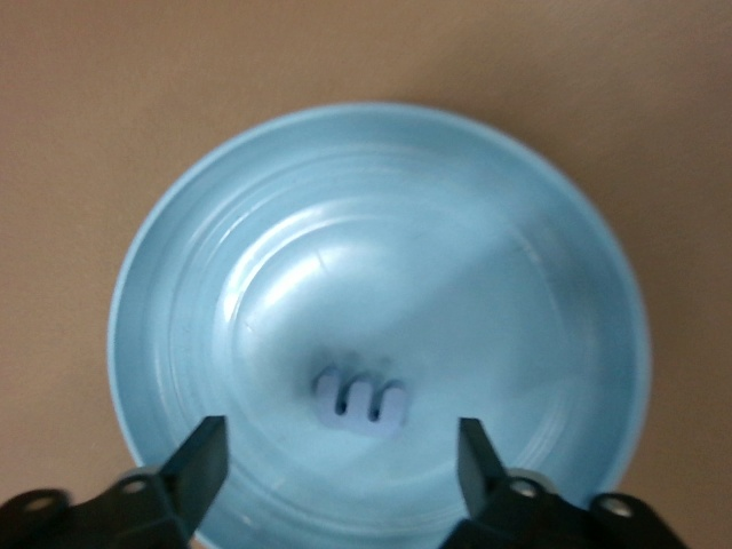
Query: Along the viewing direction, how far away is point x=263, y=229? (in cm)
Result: Roughly 17.7 centimetres from the viewpoint.
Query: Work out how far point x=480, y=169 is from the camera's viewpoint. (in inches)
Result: Around 6.1 inches.
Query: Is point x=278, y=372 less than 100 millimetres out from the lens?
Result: nope
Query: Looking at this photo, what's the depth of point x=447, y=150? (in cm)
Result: Somewhere near 15.4 centimetres.
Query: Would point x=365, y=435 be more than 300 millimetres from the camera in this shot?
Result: nope
